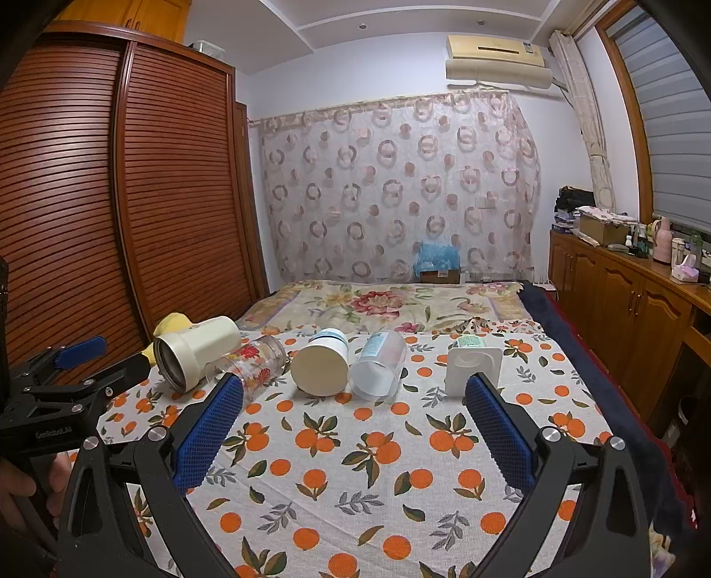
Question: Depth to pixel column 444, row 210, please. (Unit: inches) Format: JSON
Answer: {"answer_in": 77.6}

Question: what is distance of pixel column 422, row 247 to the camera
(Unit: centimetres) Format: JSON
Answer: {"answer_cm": 209.9}

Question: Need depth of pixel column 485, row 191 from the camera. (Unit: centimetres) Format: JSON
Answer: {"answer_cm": 180.6}

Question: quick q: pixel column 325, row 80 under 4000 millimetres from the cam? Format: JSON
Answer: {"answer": true}

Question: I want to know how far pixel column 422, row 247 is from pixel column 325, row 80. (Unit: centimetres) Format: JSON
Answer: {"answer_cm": 168.9}

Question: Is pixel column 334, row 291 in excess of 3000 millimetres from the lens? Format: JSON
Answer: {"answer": false}

